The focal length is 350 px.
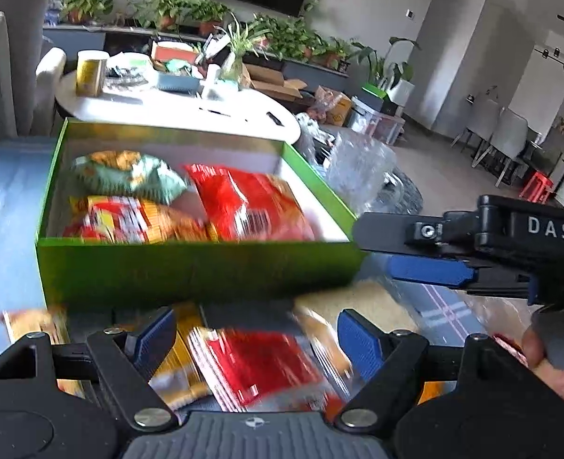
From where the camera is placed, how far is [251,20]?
2.342m

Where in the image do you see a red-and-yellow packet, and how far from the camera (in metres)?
(123, 217), 0.261 metres

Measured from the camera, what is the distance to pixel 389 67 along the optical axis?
2983 millimetres

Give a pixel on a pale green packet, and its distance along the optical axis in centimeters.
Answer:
[128,173], 30.5 centimeters

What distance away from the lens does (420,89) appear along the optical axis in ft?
12.717

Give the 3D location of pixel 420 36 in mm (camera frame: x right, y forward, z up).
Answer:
(1614, 3357, 2178)

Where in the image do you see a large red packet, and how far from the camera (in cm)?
(250, 208), 29.8 cm

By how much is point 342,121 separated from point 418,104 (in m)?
1.890

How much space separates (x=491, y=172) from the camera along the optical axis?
4.057 meters

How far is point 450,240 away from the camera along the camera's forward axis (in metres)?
0.139

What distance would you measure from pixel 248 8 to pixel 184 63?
163.0 centimetres

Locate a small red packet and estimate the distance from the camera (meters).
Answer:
(255, 364), 0.187 meters

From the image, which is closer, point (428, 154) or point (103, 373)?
point (103, 373)

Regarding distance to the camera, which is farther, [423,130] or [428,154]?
[423,130]

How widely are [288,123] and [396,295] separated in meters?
0.794

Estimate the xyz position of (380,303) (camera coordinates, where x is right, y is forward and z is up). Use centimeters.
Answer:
(9.1, 31.2, -6.8)

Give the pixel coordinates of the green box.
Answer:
(198, 275)

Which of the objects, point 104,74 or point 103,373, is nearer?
point 103,373

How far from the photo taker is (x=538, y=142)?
3795 millimetres

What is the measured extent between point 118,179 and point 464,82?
4.670 m

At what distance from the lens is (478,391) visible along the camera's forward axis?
63 mm

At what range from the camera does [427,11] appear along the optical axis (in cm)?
293.2

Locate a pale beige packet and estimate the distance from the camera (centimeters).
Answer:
(368, 303), 30.9 centimeters
